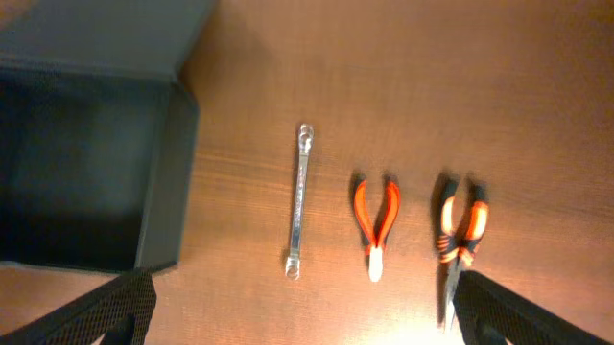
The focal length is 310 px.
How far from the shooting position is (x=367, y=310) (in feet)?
1.100

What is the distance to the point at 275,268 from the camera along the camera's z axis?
0.341 metres

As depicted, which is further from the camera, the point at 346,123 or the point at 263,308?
the point at 346,123

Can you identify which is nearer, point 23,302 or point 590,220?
point 23,302

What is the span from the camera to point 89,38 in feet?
1.022

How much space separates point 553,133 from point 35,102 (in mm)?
617

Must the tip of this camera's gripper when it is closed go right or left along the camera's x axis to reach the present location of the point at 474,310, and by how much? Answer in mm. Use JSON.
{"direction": "right", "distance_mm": 47}

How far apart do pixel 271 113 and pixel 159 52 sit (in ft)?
0.432

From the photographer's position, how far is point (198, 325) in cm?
33.0

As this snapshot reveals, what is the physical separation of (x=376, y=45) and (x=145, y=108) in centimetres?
28.9

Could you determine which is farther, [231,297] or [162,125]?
[231,297]

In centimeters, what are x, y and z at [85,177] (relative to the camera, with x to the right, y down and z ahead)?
(-24.8, 0.7, 35.0)

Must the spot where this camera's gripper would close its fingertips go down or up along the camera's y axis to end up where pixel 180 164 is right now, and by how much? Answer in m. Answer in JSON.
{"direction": "up", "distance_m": 0.042}

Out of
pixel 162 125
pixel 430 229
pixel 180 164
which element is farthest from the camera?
pixel 430 229

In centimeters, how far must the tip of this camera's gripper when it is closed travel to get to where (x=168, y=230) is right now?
25.6

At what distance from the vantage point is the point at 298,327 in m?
0.331

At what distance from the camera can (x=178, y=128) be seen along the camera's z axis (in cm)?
31.5

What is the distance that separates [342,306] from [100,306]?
0.302 meters

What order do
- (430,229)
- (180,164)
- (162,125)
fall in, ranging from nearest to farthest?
(162,125) < (180,164) < (430,229)

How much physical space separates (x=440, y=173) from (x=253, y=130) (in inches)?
8.81

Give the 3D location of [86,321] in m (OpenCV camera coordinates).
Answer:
(-0.047, 0.033, 0.067)

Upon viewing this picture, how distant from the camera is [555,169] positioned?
1.198 feet

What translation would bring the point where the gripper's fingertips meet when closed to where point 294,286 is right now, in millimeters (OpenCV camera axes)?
(-11, 90, 243)

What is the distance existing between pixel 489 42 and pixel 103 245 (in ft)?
1.701

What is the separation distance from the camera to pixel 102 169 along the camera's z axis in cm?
35.2

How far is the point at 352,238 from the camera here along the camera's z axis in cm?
34.7

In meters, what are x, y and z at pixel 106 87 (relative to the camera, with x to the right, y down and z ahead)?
(-0.208, -0.088, 0.326)
